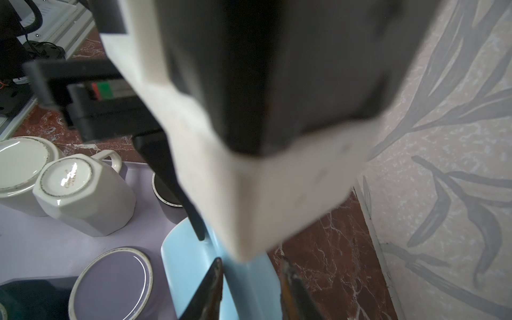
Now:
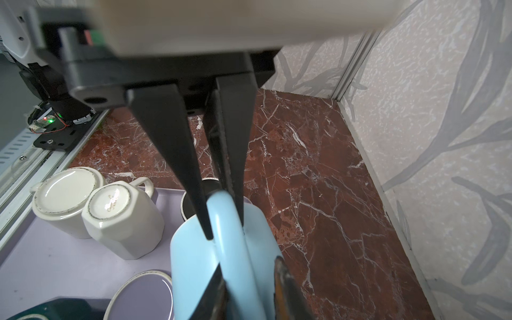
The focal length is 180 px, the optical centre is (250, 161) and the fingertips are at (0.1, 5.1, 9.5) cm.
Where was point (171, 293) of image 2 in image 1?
[144, 269]
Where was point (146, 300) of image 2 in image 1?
[117, 276]
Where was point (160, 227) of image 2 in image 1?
[131, 203]
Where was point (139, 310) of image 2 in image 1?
[109, 286]
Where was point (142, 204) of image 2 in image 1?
[107, 180]
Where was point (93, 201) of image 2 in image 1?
[46, 176]
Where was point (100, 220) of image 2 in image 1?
[56, 197]
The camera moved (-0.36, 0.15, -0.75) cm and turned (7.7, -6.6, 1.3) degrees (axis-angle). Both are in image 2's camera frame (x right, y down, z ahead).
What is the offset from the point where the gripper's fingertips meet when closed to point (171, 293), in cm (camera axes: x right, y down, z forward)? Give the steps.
Match in image 1: (144, 269)
Lens distortion: small
Corrected for the turn = (144, 269) rotated by (-7.7, 6.6, -1.3) degrees = (165, 299)
Disparity in x = 165 - 171 = -6 px, too small to triangulate
Depth ≈ 20.5 cm
Right of the camera ≈ -9.0 cm
Down from the camera ≈ 14.1 cm
From the fingertips = (right, down, depth) - fingertips = (-9.0, 14.1, 20.5) - (0.1, 5.1, 9.5) = (-9.1, 9.0, 11.0) cm
Between the fingers? no
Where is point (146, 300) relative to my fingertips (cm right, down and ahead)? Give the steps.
Match in image 1: (117, 276)
Lens distortion: small
Corrected for the turn = (117, 276) rotated by (-7.7, 6.6, -1.3) degrees = (138, 305)
Disparity in x = 138 - 146 = -8 px, too small to triangulate
Depth ≈ 20.0 cm
Right of the camera ≈ -11.6 cm
Down from the camera ≈ 14.4 cm
From the fingertips = (right, down, depth) - fingertips = (-11.6, 14.4, 20.0) - (0.1, 5.1, 9.5) = (-11.7, 9.3, 10.5) cm
Between the fingers? no
